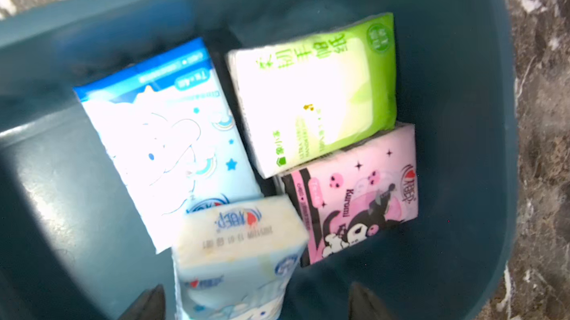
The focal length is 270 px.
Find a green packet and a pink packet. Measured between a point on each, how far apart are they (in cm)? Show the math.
Green packet: at (314, 93), depth: about 11.4 cm
Pink packet: at (355, 196), depth: about 13.0 cm
Offset across the image: about 4.9 cm
Depth offset = 13.0 - 11.4 = 1.6 cm
Total distance = sqrt(offset across the image^2 + depth offset^2) = sqrt(4.9^2 + 1.6^2) = 5.2 cm
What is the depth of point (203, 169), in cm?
11.7
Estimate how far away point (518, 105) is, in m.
0.192
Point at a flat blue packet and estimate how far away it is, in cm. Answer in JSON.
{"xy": [163, 130], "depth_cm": 11.0}
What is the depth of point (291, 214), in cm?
11.5
